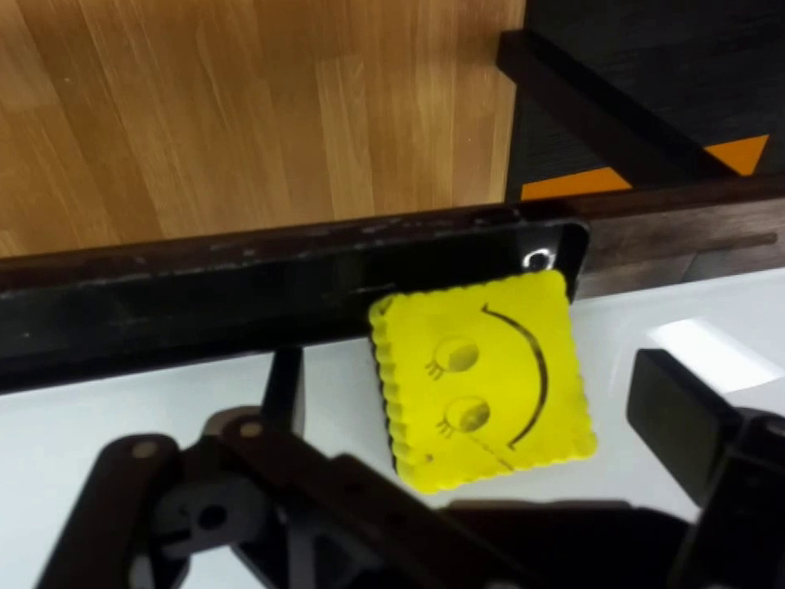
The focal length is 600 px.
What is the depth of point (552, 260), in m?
0.170
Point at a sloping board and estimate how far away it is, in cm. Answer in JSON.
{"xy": [22, 433], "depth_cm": 16.3}
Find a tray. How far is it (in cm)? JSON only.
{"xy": [105, 332], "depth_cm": 15.9}
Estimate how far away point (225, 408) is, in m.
0.171
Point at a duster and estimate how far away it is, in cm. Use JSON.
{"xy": [485, 388], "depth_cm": 15.3}
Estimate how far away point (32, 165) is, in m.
0.337
